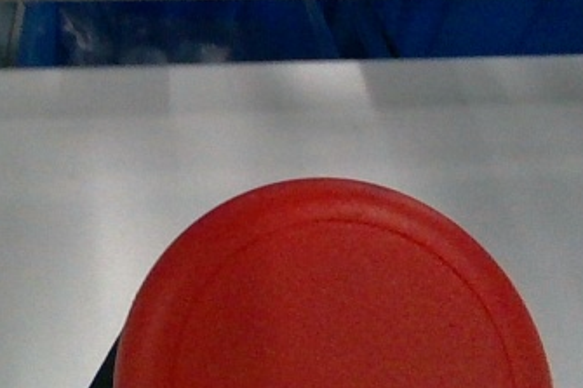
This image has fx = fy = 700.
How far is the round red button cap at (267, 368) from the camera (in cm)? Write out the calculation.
True span ≈ 3.9 cm
Endpoints: (117, 368), (547, 368)
Apparent span = 547 - 117 = 430 px
Depth = focal length × true span / apparent span = 700 × 3.9 / 430 = 6.3 cm
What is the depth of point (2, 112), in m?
0.354
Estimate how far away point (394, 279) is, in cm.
6.6
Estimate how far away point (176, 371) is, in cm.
6.3
